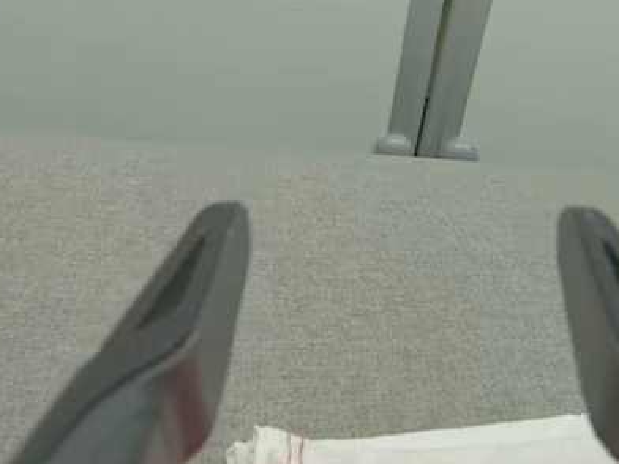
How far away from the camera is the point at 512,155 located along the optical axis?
0.778 meters

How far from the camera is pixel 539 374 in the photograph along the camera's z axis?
29.3 cm

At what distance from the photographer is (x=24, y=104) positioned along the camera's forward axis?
2.390ft

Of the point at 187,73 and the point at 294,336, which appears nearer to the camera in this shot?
the point at 294,336

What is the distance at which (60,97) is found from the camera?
72.5 centimetres

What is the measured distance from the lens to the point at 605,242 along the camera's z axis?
92mm

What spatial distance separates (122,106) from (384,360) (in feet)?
1.683

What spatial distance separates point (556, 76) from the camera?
73.7cm

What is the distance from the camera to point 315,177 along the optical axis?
1.363 ft

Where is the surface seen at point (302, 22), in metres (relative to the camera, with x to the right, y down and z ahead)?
(-0.006, -0.191, 0.696)

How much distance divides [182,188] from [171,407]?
0.312 meters

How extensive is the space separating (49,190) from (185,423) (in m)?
0.310

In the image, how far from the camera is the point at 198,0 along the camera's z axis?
26.78 inches

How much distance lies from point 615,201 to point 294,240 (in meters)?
0.197

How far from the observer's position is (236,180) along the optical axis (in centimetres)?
40.3

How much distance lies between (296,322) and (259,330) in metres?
0.015

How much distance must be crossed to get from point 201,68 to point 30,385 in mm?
492

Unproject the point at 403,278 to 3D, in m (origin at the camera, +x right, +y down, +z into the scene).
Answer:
(0.041, 0.020, 0.336)

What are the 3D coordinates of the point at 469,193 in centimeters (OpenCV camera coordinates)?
(8.8, -2.1, 41.7)
